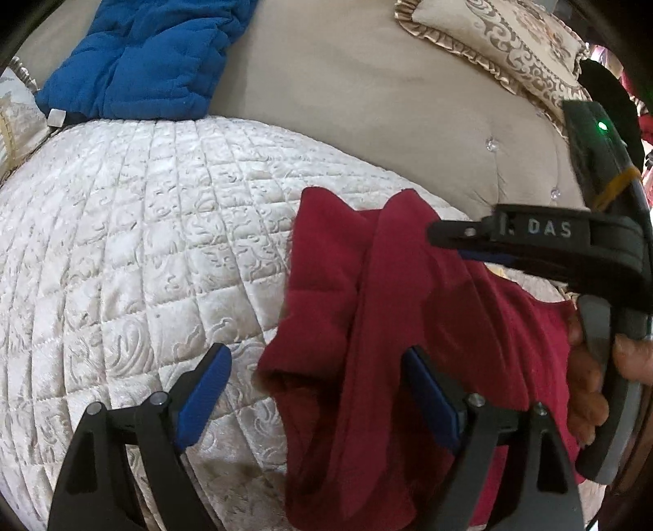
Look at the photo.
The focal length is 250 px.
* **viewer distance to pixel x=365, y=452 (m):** 0.08
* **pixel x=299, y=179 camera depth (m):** 0.24
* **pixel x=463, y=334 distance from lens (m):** 0.13
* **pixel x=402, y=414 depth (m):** 0.09
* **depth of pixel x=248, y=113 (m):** 0.35
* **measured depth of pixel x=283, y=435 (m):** 0.10
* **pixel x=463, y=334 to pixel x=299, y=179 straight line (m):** 0.20
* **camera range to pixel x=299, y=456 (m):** 0.09
